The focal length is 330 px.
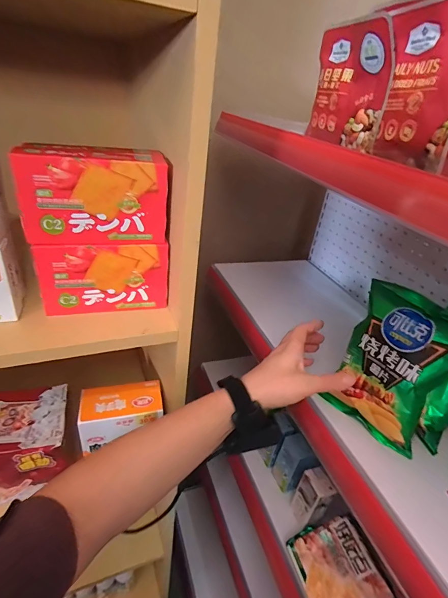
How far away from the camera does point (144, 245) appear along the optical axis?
389 millimetres

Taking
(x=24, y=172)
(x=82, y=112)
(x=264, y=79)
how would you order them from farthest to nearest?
(x=264, y=79) > (x=82, y=112) > (x=24, y=172)

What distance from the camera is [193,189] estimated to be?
315 mm

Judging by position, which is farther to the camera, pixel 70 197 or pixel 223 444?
pixel 223 444

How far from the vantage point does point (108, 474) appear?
13.12 inches

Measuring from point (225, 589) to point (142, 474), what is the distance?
3.530 ft

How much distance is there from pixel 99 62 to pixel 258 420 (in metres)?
0.719

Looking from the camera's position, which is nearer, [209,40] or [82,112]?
[209,40]

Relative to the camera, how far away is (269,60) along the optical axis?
2.345 feet

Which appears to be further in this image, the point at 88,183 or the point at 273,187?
the point at 273,187

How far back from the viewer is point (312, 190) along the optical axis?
0.901 m

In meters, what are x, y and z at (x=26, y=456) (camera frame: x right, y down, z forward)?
(-0.276, 0.220, 0.465)

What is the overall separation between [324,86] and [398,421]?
0.383 metres

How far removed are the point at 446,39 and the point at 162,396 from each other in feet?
1.722

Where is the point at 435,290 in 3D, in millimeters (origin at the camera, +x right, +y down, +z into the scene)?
(374, -15, 589)

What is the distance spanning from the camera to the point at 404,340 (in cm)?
38.6

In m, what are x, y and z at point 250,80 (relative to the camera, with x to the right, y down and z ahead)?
(0.058, -0.475, 0.716)

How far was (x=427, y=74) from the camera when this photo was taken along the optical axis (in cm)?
23.9

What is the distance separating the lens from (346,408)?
1.470 ft

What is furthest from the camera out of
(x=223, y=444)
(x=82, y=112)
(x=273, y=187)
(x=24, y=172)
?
(x=273, y=187)

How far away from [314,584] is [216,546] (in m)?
0.791

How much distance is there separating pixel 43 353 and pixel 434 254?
0.613 m

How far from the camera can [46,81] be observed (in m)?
0.497
